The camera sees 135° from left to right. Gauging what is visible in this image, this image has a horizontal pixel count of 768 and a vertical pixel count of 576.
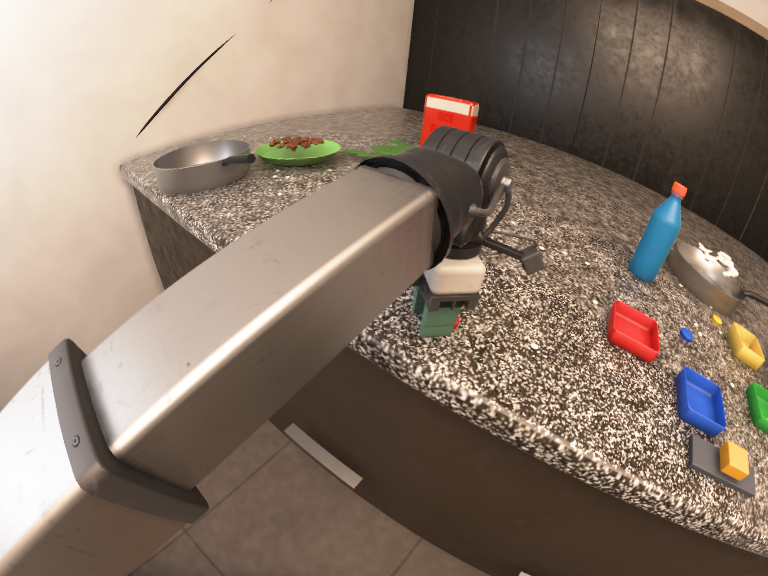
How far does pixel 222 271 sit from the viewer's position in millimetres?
148

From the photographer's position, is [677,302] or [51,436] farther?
[677,302]

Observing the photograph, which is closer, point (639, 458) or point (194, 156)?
point (639, 458)

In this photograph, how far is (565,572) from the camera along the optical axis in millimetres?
457

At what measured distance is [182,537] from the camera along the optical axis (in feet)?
2.387

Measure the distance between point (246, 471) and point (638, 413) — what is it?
1.188 m

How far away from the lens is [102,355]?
11.2 centimetres

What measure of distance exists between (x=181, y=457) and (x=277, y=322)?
80mm

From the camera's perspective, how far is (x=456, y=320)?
0.365 m

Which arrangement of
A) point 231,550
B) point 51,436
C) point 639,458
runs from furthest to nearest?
point 231,550 → point 639,458 → point 51,436

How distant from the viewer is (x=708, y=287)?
48.7cm

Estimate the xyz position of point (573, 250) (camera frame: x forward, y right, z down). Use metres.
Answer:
(0.606, 0.401, -0.079)

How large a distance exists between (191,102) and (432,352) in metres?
1.405

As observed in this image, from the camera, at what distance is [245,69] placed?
3.838 ft

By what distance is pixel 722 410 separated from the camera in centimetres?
25.7

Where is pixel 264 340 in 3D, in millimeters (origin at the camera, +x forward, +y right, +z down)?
(130, -50, 22)

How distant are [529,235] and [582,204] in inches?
16.81

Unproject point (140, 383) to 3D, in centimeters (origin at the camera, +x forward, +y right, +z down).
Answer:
(10.4, -10.0, 3.9)

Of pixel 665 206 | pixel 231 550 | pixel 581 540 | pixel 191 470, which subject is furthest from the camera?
pixel 231 550

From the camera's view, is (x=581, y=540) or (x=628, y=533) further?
(x=581, y=540)

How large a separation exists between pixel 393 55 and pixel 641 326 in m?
2.269

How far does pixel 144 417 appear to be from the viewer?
3.71 inches

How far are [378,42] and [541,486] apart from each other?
92.01 inches
